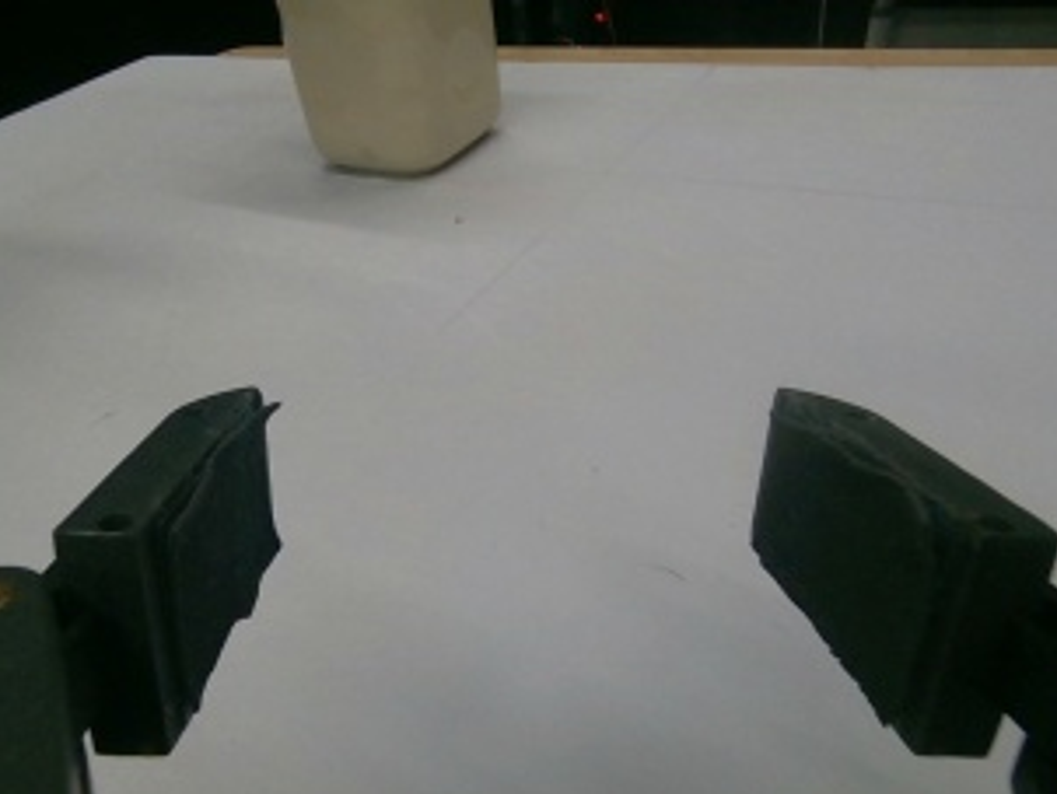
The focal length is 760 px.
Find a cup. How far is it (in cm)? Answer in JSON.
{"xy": [400, 89], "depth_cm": 33.3}
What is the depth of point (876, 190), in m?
0.29
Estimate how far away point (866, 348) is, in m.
0.22
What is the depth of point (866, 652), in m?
0.08
